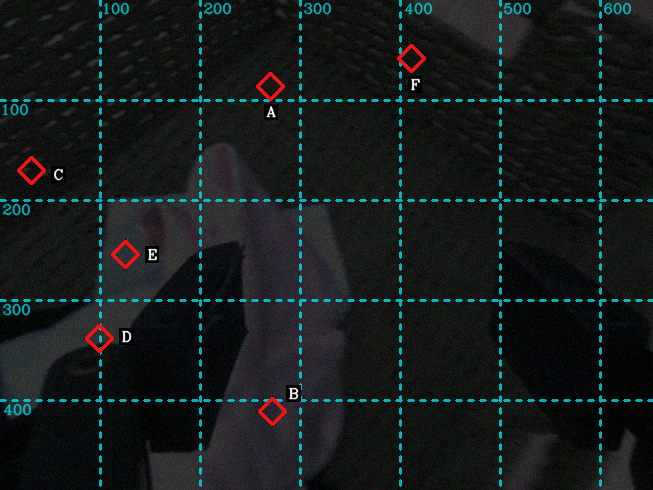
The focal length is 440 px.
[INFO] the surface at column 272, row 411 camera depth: 17.2 cm
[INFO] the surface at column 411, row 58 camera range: 25.9 cm
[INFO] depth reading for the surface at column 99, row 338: 18.9 cm
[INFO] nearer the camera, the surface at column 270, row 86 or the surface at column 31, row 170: the surface at column 31, row 170
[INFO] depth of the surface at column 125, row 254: 22.2 cm
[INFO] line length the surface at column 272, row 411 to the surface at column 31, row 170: 17.7 cm
